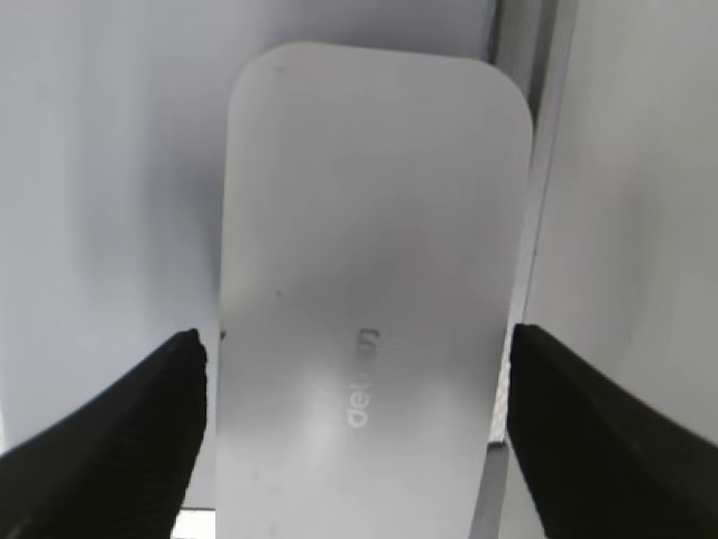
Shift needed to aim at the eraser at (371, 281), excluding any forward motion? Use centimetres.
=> right 0.4, then up 1.6
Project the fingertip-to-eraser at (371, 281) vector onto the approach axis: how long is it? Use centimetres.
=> 0.9
